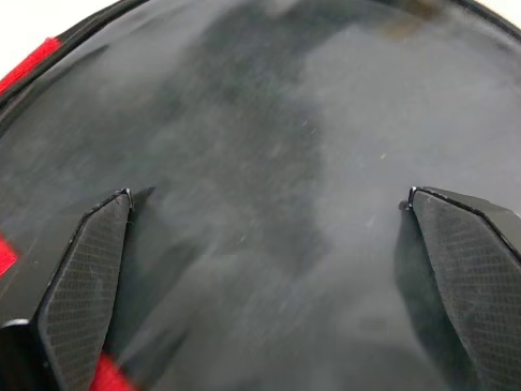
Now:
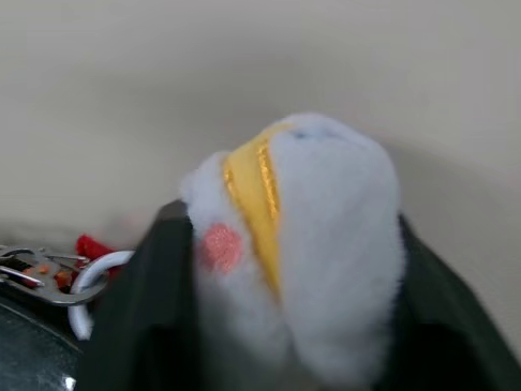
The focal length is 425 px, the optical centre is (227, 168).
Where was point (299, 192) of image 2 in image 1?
out of view
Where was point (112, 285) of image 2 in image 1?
on the gripper
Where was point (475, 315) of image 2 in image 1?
on the gripper
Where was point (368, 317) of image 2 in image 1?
out of view
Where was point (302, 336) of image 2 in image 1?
out of view
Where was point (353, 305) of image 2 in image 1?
out of view
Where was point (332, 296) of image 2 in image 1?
out of view
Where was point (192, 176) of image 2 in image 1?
out of view
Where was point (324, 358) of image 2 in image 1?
out of view
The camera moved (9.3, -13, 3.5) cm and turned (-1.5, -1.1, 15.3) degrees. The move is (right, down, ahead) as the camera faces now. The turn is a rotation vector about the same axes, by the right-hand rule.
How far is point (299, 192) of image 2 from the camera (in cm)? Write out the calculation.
In image 1: out of view, so can't triangulate
Depth ≈ 6.7 cm
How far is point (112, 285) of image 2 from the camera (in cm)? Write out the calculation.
In image 1: it moves with the camera, so can't triangulate
Depth ≈ 6.8 cm
